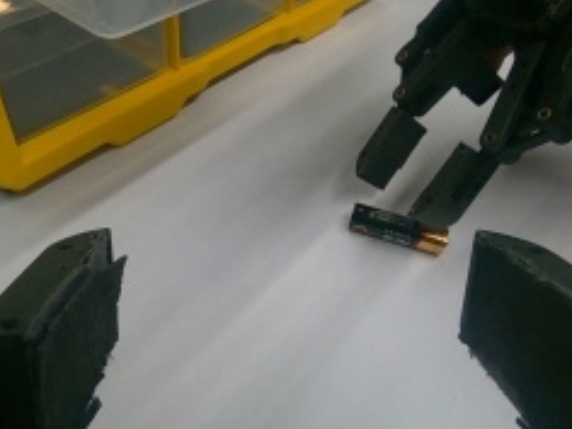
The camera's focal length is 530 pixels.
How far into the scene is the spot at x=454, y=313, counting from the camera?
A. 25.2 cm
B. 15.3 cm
A

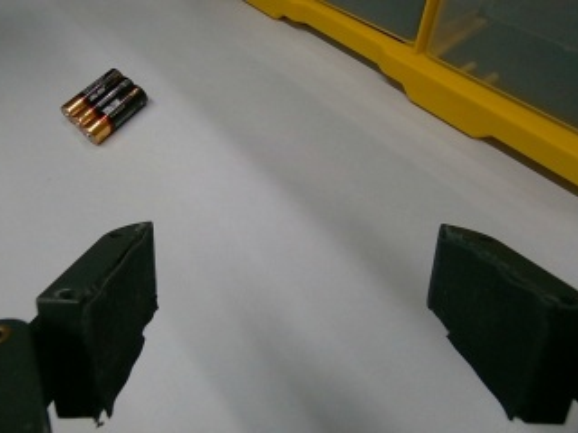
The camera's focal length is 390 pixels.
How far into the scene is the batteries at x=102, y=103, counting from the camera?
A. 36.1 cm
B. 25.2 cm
B

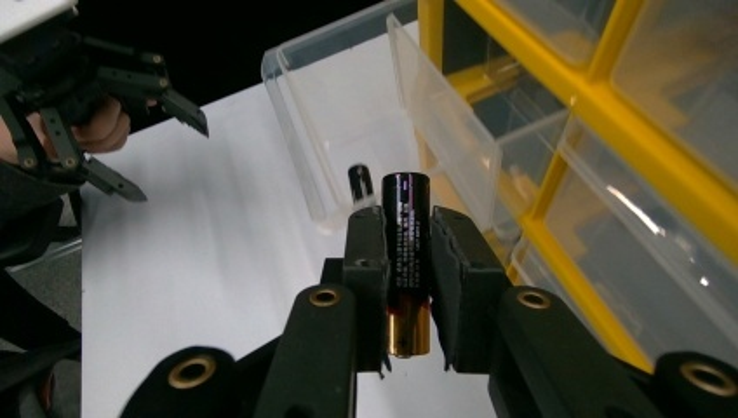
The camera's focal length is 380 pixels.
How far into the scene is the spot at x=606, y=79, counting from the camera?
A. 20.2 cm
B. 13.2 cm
B

